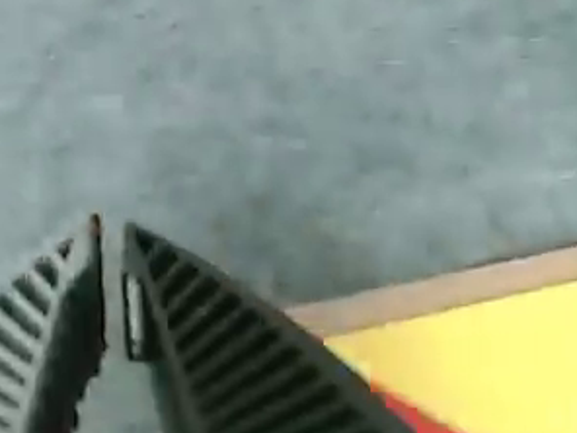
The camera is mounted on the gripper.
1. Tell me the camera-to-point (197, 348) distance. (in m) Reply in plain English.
Point (197, 348) sits about 0.104 metres away.
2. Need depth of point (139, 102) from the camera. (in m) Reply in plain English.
Somewhere near 0.239 metres.
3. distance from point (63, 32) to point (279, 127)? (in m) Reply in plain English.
My estimate is 0.067 metres.
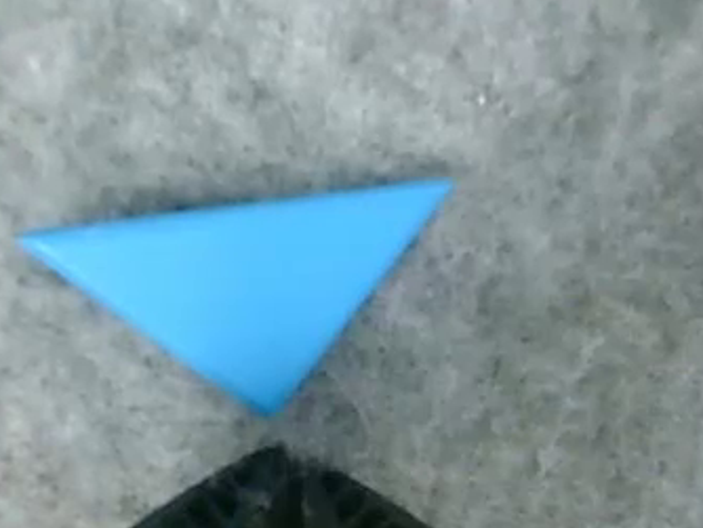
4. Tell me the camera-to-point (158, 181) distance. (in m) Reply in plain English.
Point (158, 181) sits about 0.113 metres away.
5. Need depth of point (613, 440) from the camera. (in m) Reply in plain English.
Somewhere near 0.123 metres.
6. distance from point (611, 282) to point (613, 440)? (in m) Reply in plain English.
My estimate is 0.021 metres.
